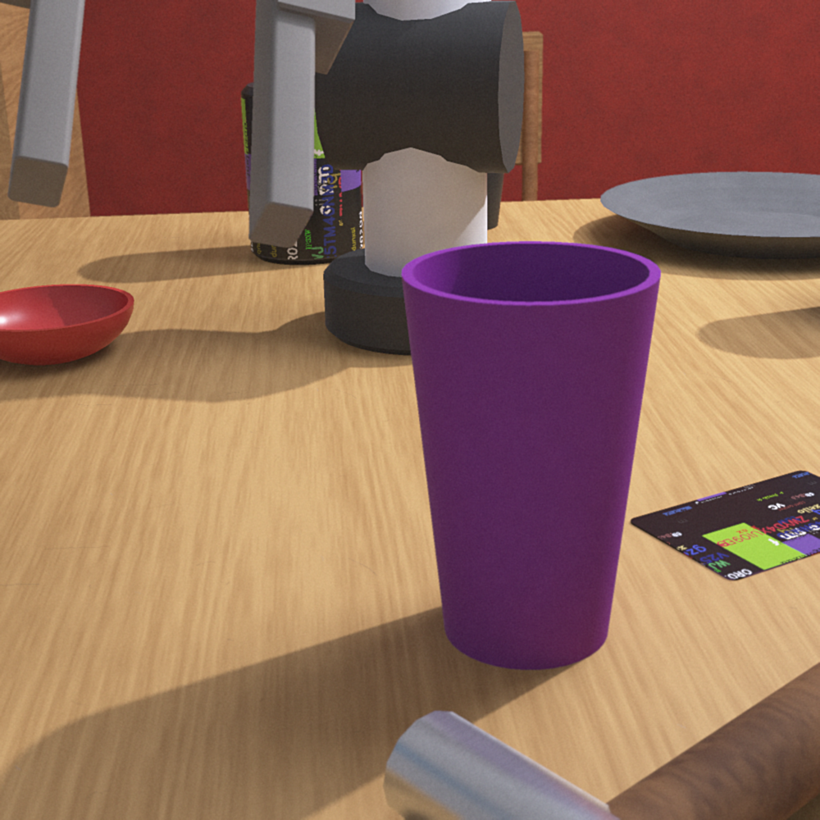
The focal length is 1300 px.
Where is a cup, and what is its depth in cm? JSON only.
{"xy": [529, 436], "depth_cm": 33.9}
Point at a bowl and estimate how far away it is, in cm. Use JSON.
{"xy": [57, 313], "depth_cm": 69.2}
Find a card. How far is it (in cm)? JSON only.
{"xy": [744, 526], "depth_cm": 45.5}
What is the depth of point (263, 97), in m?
0.373
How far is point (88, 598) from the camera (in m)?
0.417
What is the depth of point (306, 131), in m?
0.365
